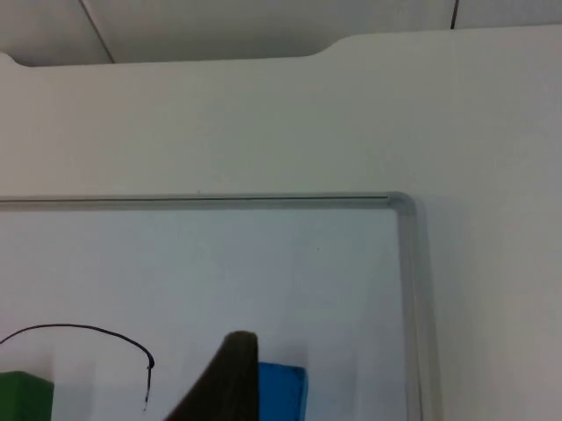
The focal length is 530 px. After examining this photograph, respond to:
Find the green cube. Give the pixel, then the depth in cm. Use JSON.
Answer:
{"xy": [22, 396], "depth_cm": 39.4}

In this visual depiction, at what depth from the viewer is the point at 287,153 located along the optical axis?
1.744 ft

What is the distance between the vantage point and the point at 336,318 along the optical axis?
0.44 meters

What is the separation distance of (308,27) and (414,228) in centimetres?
27.5

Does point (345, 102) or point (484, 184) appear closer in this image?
point (484, 184)

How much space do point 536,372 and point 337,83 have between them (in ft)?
1.10

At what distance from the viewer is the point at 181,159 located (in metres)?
0.54

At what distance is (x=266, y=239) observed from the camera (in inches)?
18.93

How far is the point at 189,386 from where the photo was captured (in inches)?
16.74

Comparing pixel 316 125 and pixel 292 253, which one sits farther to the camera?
pixel 316 125

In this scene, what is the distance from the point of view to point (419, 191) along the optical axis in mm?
491

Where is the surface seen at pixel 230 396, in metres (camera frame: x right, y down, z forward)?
(-0.008, 0.029, 0.090)

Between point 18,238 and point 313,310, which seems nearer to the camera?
point 313,310

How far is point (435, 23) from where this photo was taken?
587 millimetres

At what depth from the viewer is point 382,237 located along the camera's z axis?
0.47 m

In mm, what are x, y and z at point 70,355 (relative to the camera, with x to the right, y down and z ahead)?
(-174, 109, 450)

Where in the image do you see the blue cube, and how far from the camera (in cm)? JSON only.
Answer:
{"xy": [281, 389], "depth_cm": 36.3}

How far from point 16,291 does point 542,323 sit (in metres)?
0.45

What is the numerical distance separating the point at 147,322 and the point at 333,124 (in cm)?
26.4
